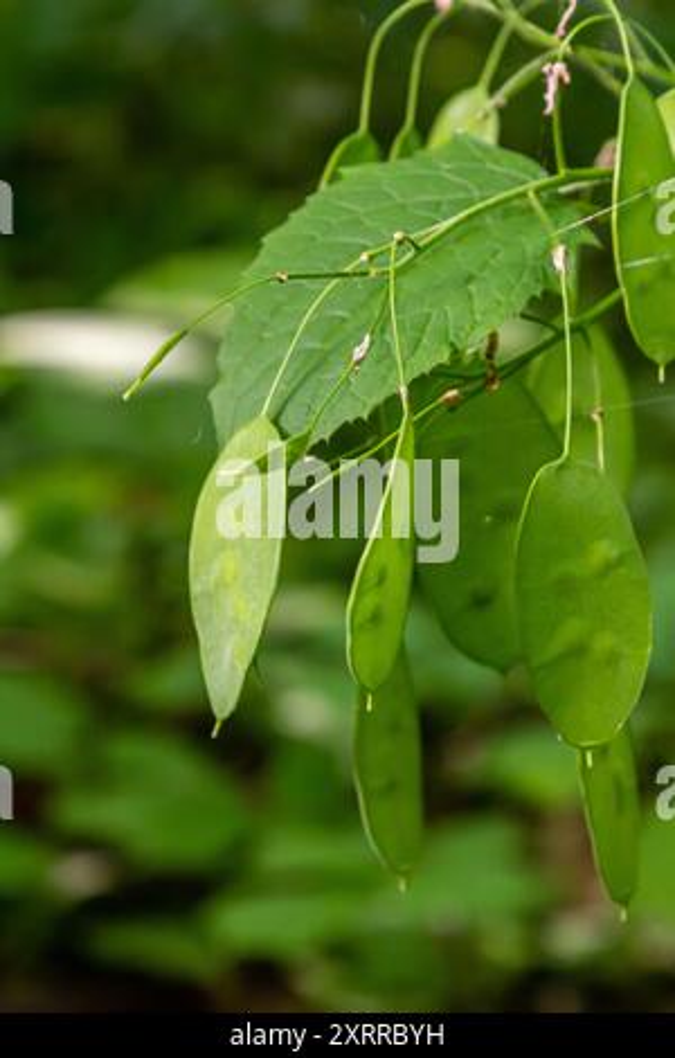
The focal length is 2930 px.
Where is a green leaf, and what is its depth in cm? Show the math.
Pixel: (424, 287)
Opposite edges: (217, 404), (541, 174)
Size in pixels = √((541 − 217)² + (404 − 174)²) = 397 px
Physical size ≈ 7.3 cm
Depth = focal length × physical size ÷ size in pixels = 2930 × 7.3 ÷ 397 = 53.9 cm
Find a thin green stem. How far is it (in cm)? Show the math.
Pixel: (568, 354)
Opposite edges: (563, 248), (568, 458)
Size in pixels = √((568 − 563)² + (458 − 248)²) = 210 px
Physical size ≈ 3.6 cm
Depth = focal length × physical size ÷ size in pixels = 2930 × 3.6 ÷ 210 = 50.2 cm
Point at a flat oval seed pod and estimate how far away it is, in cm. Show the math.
Pixel: (237, 559)
Opposite edges: (217, 716), (255, 419)
Size in pixels = √((255 − 217)² + (716 − 419)²) = 299 px
Physical size ≈ 5.0 cm
Depth = focal length × physical size ÷ size in pixels = 2930 × 5.0 ÷ 299 = 49.0 cm
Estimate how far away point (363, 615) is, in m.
0.48
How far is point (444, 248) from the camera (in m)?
0.54
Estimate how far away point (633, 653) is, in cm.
49.7
